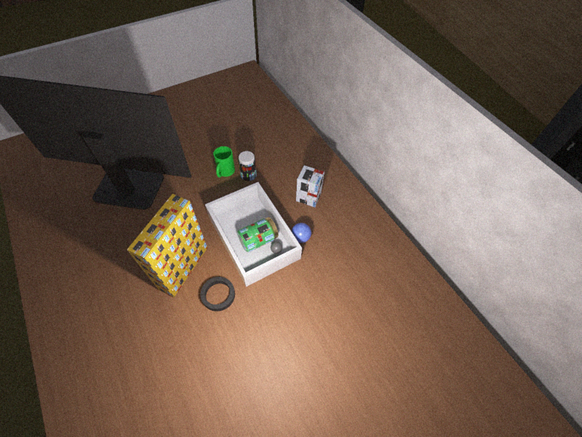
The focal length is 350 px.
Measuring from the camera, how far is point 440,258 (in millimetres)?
1166

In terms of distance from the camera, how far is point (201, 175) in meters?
1.346

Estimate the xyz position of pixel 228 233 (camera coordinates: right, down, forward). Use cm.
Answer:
(-21.3, 5.1, 120.6)

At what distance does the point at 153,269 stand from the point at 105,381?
345 mm

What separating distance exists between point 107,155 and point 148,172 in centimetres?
22.6

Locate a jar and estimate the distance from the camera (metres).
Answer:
[257, 234], 1.118 metres

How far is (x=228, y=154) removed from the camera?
1.331m

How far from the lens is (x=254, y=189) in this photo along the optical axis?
4.086ft

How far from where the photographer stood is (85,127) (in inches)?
41.68

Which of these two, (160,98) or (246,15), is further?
(246,15)

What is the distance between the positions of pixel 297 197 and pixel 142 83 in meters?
0.899

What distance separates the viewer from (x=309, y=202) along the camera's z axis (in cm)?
126.5

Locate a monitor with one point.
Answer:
[100, 135]

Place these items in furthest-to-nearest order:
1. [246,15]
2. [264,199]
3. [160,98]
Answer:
[246,15]
[264,199]
[160,98]

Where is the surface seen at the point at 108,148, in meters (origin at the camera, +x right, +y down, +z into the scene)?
(-0.570, -0.219, 1.096)

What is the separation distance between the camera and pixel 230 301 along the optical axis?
1059 mm

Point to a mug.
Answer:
[225, 164]

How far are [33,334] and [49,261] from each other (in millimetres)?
233

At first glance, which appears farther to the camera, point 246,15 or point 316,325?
point 246,15

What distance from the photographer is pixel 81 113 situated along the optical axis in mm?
1009

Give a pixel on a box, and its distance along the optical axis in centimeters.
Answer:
[309, 186], 118.7 centimeters
